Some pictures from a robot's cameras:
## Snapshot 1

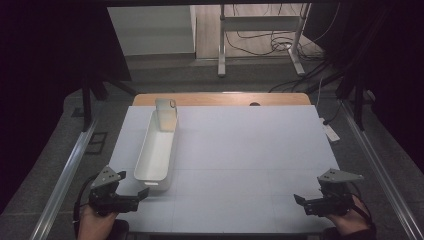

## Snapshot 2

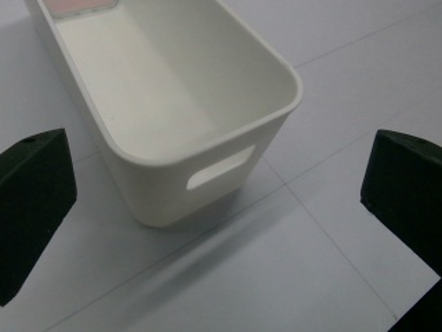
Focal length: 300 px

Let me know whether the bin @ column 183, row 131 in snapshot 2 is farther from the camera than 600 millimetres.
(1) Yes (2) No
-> (2) No
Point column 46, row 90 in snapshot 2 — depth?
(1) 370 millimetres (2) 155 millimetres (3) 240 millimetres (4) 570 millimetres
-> (3) 240 millimetres
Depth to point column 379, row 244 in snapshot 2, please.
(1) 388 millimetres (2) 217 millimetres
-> (2) 217 millimetres
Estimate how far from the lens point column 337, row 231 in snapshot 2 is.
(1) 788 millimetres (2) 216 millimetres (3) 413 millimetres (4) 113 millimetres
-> (2) 216 millimetres
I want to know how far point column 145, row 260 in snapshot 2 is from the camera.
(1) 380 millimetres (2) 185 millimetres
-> (2) 185 millimetres
